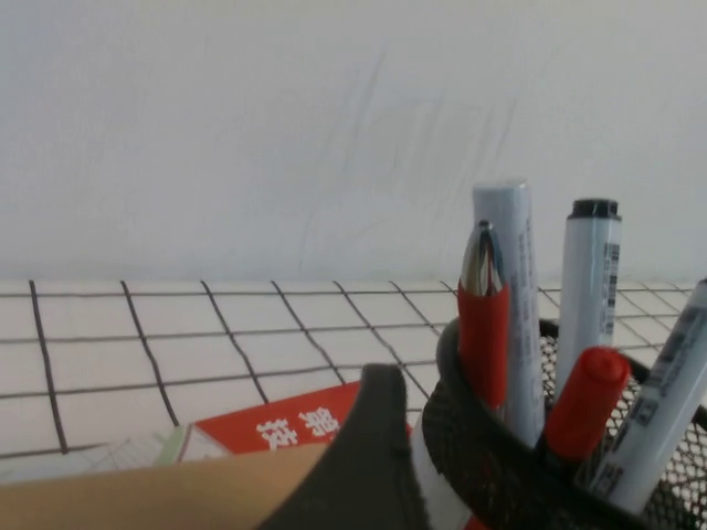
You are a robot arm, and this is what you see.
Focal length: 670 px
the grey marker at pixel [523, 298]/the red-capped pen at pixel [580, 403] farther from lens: The grey marker.
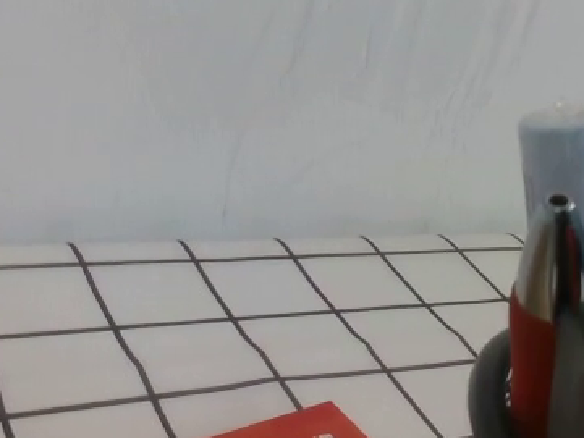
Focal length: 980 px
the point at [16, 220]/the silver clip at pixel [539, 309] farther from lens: The point at [16, 220].
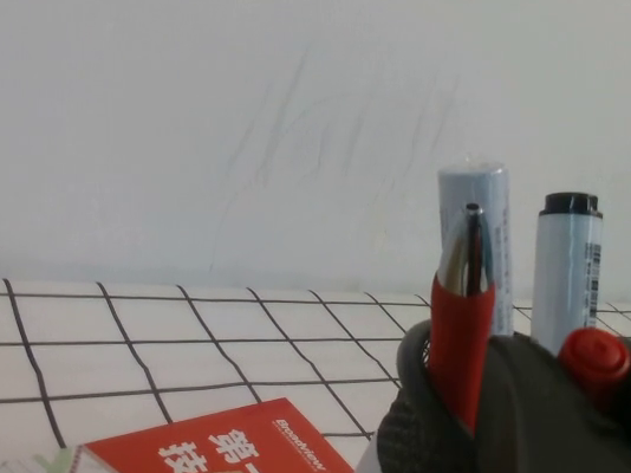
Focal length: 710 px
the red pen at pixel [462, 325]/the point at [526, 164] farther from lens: The point at [526, 164].
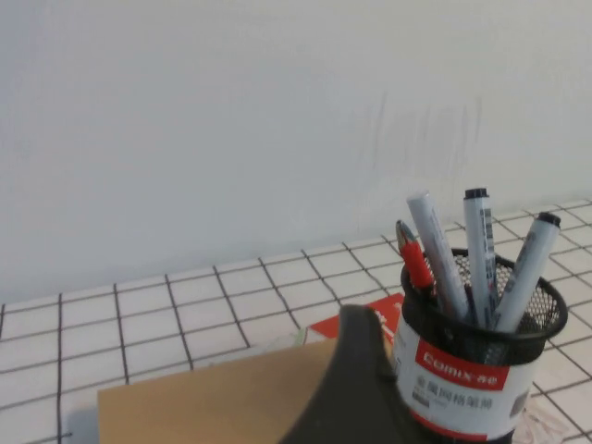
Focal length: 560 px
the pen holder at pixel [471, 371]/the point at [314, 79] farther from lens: The point at [314, 79].
